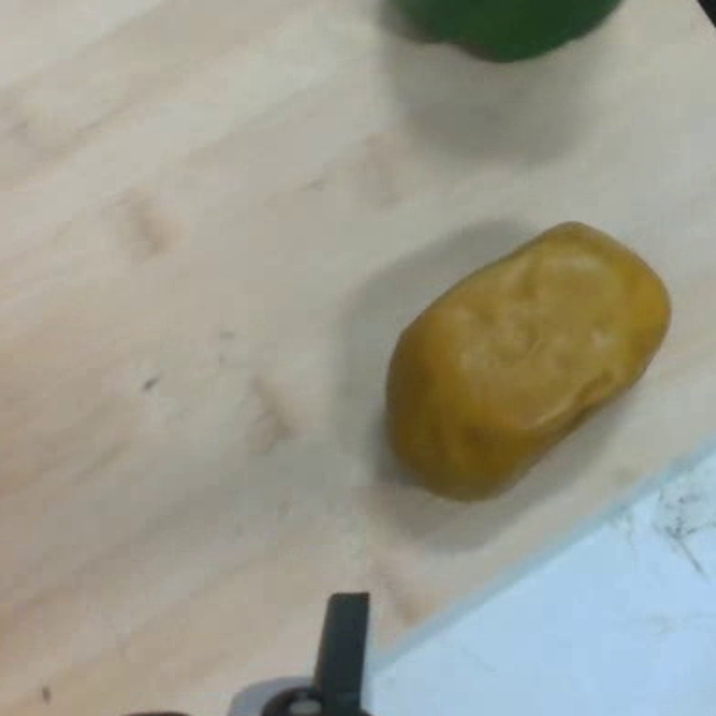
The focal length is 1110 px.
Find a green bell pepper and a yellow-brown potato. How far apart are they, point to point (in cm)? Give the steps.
Green bell pepper: pixel (508, 13), depth ≈ 33.4 cm
Yellow-brown potato: pixel (529, 359), depth ≈ 30.7 cm
Difference across the image ≈ 10.5 cm
Depth difference = 33.4 - 30.7 = 2.7 cm
Straight-line distance = sqrt(difference across the image^2 + depth difference^2) = sqrt(10.5^2 + 2.7^2) = 10.8 cm
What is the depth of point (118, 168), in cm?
35.3
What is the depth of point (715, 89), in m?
0.37
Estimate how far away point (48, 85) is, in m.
0.35
